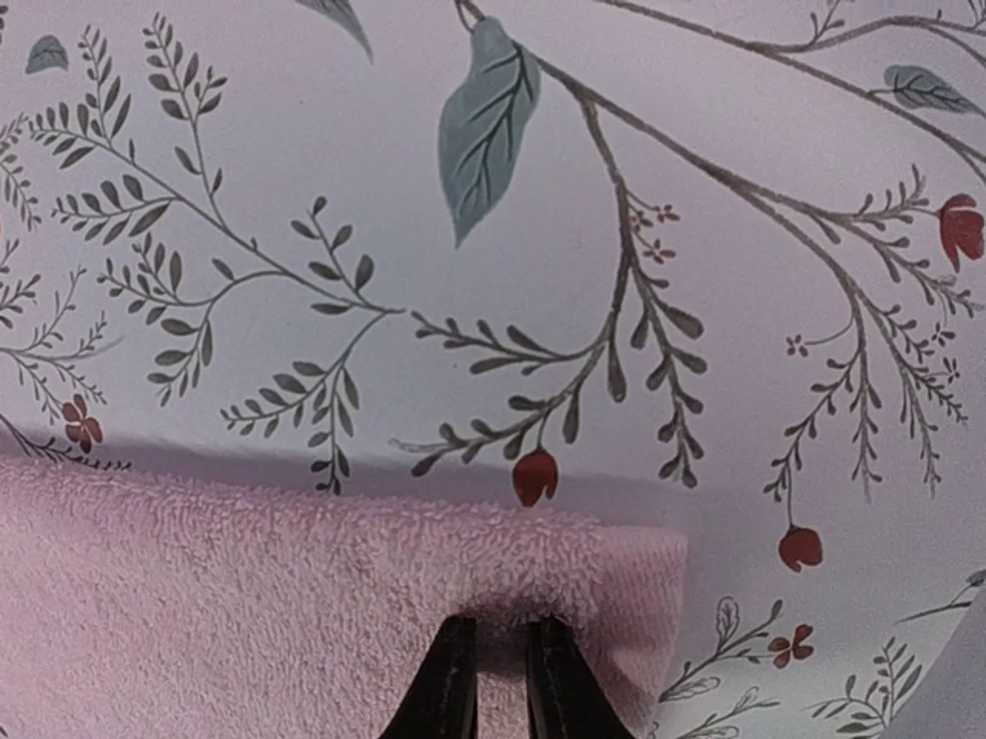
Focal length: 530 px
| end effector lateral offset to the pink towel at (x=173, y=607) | 7.3cm to the left |
